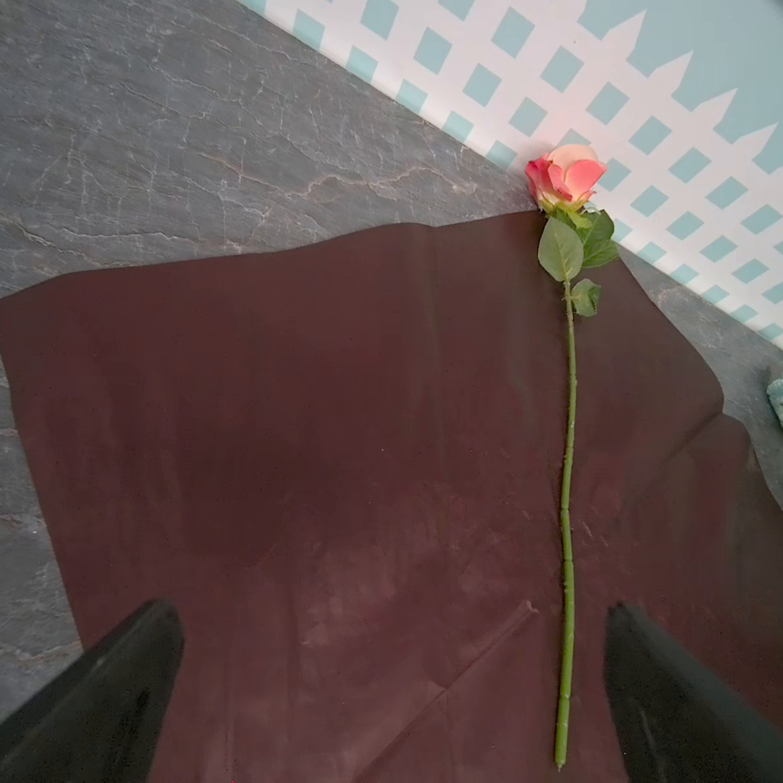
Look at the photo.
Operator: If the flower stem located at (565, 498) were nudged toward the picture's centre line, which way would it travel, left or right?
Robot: left
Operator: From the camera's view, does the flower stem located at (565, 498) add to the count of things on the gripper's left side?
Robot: no
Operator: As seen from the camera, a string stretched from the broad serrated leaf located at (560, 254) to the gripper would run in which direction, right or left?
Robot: left
